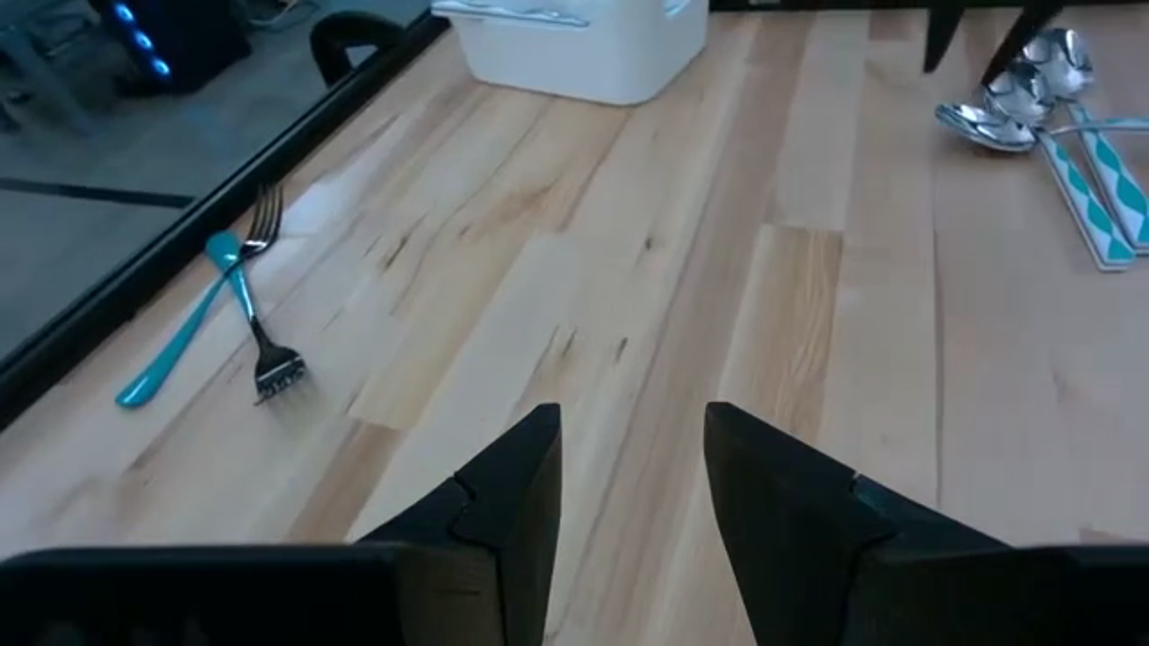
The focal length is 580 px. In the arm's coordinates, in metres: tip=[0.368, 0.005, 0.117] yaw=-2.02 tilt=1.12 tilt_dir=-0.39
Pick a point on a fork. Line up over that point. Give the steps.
Fork: pixel (137, 393)
Going straight down, the gripper lands at: (655, 636)
Gap right in the picture ~ -0.269 m
Gap up in the picture ~ 0.130 m
Picture right, in the arm's axes = (cos(yaw), sin(yaw)) = (cos(-2.02), sin(-2.02)) = (-0.434, -0.901)
Picture up, in the arm's axes = (-sin(yaw), cos(yaw)) = (0.901, -0.434)
Move = gap right * picture right + gap up * picture up = -0.269 * (-0.434, -0.901) + 0.130 * (0.901, -0.434) = (0.234, 0.186) m
New position = tip + move = (0.368, 0.005) + (0.234, 0.186) = (0.602, 0.191) m
Length of the move = sqrt(0.234**2 + 0.186**2) = 0.299 m
Lined up before moving (within 0.02 m)? 0.299 >= 0.02, so no
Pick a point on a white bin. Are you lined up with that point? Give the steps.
White bin: pixel (604, 56)
Going straight down, the gripper lands at: (655, 636)
Gap right in the picture ~ -0.001 m
Gap up in the picture ~ 0.369 m
Picture right, in the arm's axes = (cos(yaw), sin(yaw)) = (cos(-2.02), sin(-2.02)) = (-0.434, -0.901)
Picture up, in the arm's axes = (-sin(yaw), cos(yaw)) = (0.901, -0.434)
Move = gap right * picture right + gap up * picture up = -0.001 * (-0.434, -0.901) + 0.369 * (0.901, -0.434) = (0.333, -0.159) m
New position = tip + move = (0.368, 0.005) + (0.333, -0.159) = (0.701, -0.154) m
Length of the move = sqrt(0.333**2 + (-0.159)**2) = 0.369 m
Lined up (within 0.02 m)? 0.369 >= 0.02, so no
